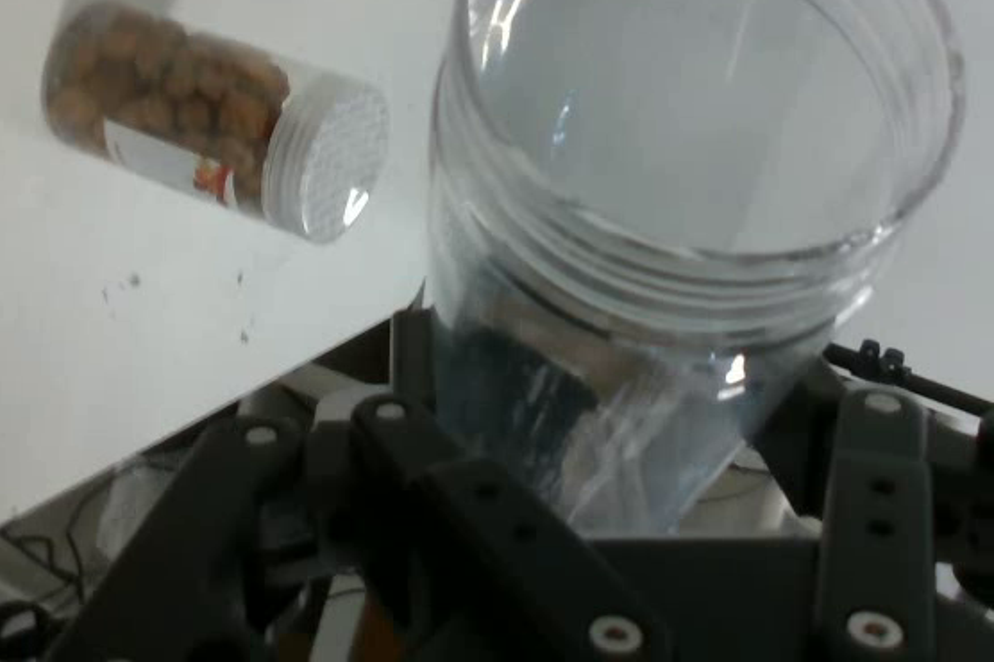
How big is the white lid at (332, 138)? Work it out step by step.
Real size ≈ 5.8 cm
Edges: (295, 231), (354, 84)
Size in the image = sqrt((354 - 295)^2 + (231 - 84)^2) = 158 px
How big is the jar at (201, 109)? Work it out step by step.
Real size ≈ 13.5 cm
Edges: (50, 51), (376, 177)
Size in the image = sqrt((376 - 50)^2 + (177 - 51)^2) = 350 px
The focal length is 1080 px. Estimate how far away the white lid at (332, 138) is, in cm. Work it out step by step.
Depth = focal length * real size / size in the image = 1080 * 5.8 / 158 = 39.6 cm
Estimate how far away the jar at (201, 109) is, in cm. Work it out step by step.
Depth = focal length * real size / size in the image = 1080 * 13.5 / 350 = 41.7 cm
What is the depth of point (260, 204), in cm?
39.8
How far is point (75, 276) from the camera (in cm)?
48.3
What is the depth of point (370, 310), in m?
0.821
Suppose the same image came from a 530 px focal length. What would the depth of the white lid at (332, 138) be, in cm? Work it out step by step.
Depth = focal length * real size / size in the image = 530 * 5.8 / 158 = 19.5 cm
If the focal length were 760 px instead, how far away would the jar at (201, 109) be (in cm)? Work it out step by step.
Depth = focal length * real size / size in the image = 760 * 13.5 / 350 = 29.3 cm
